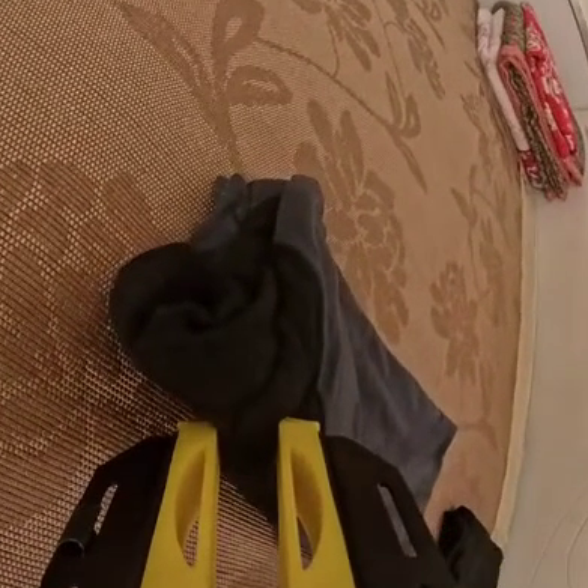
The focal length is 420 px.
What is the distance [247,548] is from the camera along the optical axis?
0.709 ft

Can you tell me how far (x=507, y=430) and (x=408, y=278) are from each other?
50.2 cm

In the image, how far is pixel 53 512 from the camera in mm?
135

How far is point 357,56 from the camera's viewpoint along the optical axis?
43.4 cm

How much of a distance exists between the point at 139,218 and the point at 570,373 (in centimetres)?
103.6

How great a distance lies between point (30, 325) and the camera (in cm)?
14.5

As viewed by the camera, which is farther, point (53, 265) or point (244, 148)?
point (244, 148)

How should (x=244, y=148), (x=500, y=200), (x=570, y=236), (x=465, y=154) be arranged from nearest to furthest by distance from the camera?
(x=244, y=148)
(x=465, y=154)
(x=500, y=200)
(x=570, y=236)

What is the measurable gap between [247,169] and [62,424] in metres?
0.183

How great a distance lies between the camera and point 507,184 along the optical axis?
949 mm

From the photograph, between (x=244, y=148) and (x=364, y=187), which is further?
(x=364, y=187)

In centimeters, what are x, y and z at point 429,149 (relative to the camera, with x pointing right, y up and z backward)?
(17.5, 19.6, -54.8)

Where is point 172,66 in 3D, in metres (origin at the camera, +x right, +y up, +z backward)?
(-0.064, 0.133, -0.227)

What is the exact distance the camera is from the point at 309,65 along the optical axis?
1.145 ft

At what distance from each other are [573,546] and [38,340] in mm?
990

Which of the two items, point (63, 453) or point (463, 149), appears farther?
point (463, 149)

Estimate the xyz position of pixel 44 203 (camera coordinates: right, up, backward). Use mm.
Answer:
(-99, 43, -158)

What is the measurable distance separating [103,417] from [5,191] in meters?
0.102

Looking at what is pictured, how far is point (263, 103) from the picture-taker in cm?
28.9

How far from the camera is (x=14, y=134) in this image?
0.498 ft

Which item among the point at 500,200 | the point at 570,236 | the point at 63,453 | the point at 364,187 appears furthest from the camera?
the point at 570,236

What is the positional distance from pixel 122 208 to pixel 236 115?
4.47 inches

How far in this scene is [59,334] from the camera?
6.08 inches
